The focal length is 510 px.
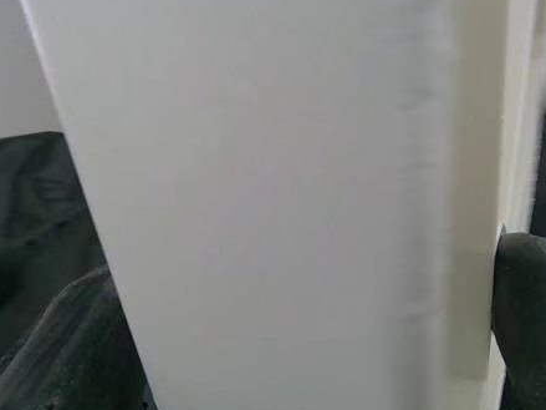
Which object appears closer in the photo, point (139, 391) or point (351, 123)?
point (351, 123)

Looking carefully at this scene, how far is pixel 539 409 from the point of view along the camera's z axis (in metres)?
0.072

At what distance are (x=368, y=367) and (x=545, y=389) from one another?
0.028m

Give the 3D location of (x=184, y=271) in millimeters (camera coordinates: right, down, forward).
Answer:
(-11, 8, 62)

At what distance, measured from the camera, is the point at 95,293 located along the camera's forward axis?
0.072 m

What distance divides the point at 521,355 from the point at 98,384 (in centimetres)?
6.3

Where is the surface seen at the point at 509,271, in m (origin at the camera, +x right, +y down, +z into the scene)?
(0.038, 0.011, 0.081)

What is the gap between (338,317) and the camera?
62mm

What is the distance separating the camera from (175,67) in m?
0.055

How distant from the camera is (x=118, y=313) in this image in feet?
0.228

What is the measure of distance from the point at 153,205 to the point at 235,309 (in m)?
0.017

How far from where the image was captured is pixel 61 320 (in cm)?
6.8

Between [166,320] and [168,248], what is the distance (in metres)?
0.011

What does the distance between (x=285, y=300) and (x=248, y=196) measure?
0.014m

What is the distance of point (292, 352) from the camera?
6.4 cm

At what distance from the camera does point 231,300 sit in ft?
0.206

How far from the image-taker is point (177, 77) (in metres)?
0.055

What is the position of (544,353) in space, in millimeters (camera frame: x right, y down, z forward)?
(40, 22, 73)

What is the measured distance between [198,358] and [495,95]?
5.3 centimetres
